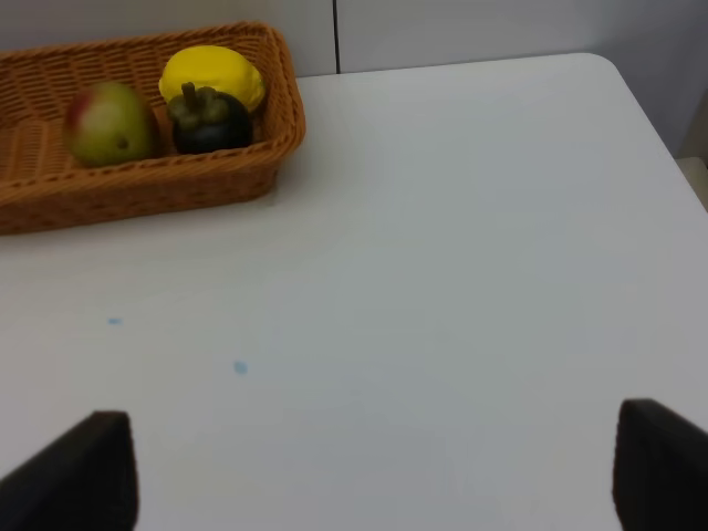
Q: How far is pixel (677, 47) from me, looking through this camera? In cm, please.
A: 68.2
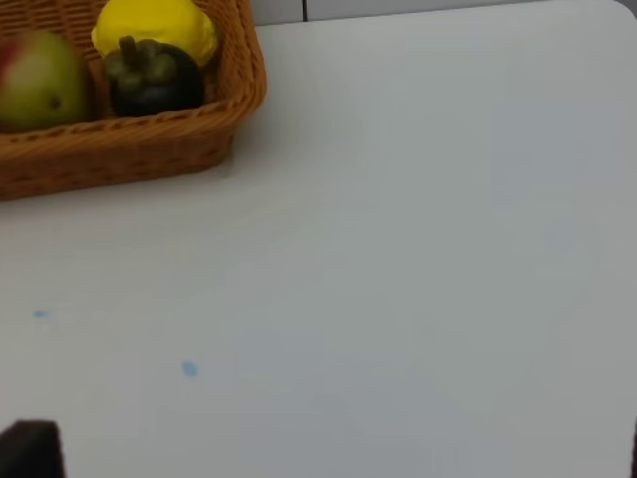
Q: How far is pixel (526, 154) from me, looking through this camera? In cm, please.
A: 54.4
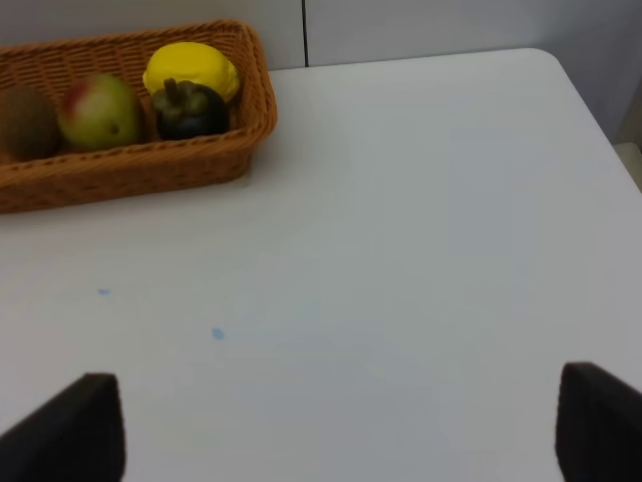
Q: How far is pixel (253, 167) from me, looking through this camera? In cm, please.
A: 55.6
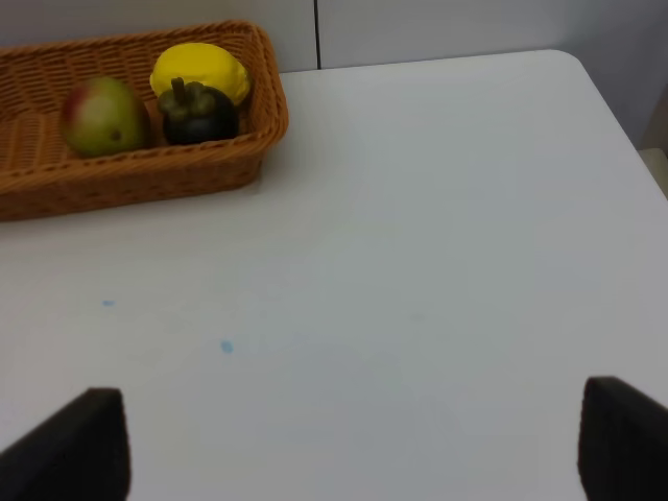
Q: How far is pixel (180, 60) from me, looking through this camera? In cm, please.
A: 57.0
